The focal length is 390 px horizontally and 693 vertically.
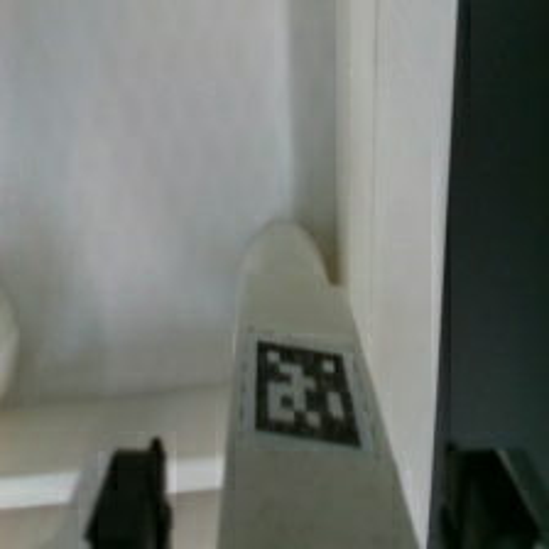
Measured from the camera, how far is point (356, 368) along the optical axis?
88 mm

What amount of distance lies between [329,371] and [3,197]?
117 millimetres

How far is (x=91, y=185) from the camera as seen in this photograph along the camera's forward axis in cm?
13.1

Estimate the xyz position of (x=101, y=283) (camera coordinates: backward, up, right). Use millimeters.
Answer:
(-138, -3, -63)

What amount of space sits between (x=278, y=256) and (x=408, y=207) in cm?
3.9

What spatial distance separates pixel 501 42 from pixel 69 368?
0.163 meters

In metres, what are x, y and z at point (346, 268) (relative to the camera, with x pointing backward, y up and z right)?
(-0.114, 0.000, 0.020)

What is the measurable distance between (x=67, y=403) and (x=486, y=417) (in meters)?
0.162

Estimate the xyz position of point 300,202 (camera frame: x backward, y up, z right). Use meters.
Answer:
(-0.133, 0.013, 0.008)

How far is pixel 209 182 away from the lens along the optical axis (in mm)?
131

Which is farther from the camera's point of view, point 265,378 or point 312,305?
point 312,305

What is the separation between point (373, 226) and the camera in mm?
109

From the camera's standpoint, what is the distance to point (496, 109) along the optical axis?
131 millimetres

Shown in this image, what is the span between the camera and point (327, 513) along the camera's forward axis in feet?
0.209

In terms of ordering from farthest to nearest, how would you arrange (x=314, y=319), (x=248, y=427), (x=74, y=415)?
(x=74, y=415) → (x=314, y=319) → (x=248, y=427)

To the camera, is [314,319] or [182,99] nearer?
[314,319]

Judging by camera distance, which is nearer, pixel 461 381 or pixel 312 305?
pixel 312 305

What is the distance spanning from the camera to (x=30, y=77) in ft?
0.407

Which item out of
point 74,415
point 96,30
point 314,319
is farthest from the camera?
point 74,415

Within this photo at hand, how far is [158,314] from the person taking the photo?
0.460 feet

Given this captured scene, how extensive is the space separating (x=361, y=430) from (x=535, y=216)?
0.335ft

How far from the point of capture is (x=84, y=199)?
132 mm

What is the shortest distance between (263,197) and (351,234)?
36mm
